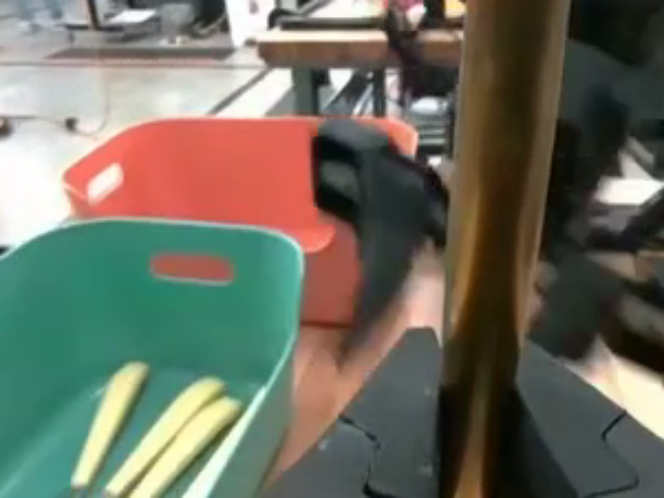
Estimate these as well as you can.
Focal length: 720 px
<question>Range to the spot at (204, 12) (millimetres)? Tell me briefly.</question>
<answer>The estimated depth of the spot at (204, 12) from the camera is 5375 millimetres.</answer>
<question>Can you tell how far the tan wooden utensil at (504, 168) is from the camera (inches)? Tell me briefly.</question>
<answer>Along the camera's viewing axis, the tan wooden utensil at (504, 168) is 2.7 inches out.</answer>
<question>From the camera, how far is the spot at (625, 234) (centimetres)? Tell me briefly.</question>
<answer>The camera is separated from the spot at (625, 234) by 65.1 centimetres.</answer>
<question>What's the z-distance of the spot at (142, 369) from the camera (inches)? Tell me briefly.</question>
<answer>The spot at (142, 369) appears at a camera distance of 20.5 inches.</answer>
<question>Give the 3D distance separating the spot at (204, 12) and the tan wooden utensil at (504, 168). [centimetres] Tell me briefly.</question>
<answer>Between the spot at (204, 12) and the tan wooden utensil at (504, 168), the distance is 567.1 centimetres.</answer>
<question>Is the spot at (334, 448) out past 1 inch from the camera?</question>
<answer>yep</answer>
